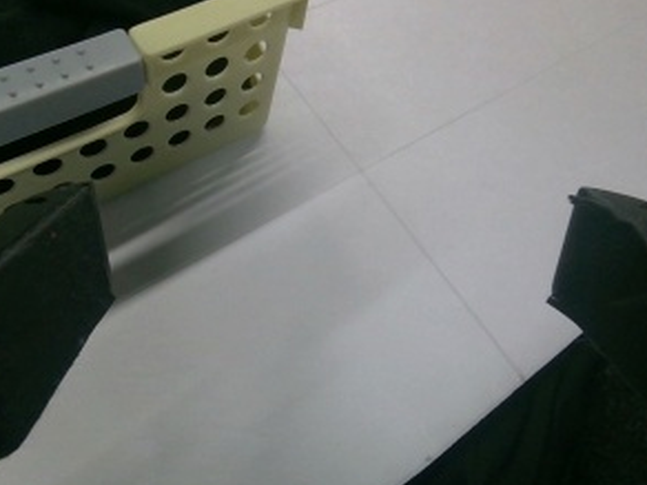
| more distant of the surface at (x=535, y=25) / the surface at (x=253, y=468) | surface at (x=535, y=25) |
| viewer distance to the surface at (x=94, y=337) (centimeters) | 15.7 |
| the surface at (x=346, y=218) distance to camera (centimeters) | 19.5 |
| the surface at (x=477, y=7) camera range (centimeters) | 26.5 |
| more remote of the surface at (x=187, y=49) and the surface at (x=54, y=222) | surface at (x=187, y=49) |
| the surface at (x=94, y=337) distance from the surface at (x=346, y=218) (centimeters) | 10.3 |
